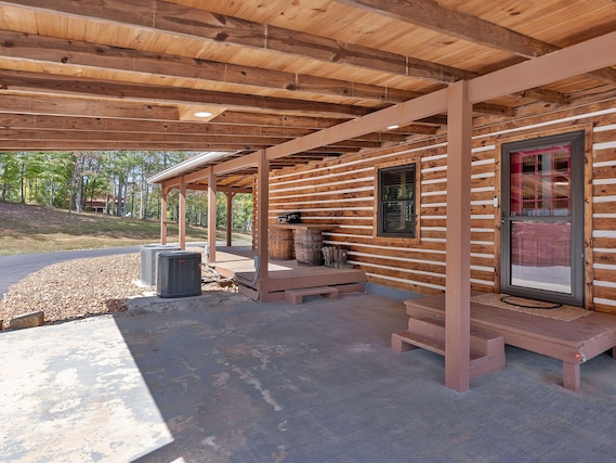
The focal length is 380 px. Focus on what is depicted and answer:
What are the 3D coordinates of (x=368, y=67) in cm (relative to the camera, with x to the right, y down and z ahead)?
(46, -125, 290)

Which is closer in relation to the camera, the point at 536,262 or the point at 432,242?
the point at 536,262

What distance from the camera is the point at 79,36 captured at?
2.43m

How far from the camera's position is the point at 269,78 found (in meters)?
3.24

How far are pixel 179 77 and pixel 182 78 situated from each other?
46 mm

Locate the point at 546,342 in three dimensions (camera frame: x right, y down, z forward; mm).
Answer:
(2108, 979, 3408)

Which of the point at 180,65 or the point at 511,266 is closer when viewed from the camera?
the point at 180,65

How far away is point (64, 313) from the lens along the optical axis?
566cm

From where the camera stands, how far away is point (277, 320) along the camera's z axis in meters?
5.33

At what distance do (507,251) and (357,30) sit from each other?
3.70 meters

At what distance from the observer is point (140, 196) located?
37.0 meters

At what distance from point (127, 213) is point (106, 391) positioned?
132ft

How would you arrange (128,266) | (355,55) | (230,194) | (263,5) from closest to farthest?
1. (263,5)
2. (355,55)
3. (128,266)
4. (230,194)

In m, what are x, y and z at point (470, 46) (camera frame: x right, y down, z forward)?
(1.19, -1.36, 2.81)

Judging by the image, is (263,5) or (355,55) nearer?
(263,5)

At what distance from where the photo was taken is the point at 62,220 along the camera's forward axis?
2365cm

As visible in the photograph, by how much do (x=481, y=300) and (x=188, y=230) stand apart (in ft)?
84.9

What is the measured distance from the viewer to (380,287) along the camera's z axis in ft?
23.4

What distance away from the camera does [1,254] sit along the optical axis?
14.2m

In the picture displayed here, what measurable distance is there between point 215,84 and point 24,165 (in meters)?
31.6

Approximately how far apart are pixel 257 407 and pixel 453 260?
198cm

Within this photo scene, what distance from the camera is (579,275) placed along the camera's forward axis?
4.32m

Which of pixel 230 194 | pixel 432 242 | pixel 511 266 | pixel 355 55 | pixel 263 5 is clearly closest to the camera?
pixel 263 5
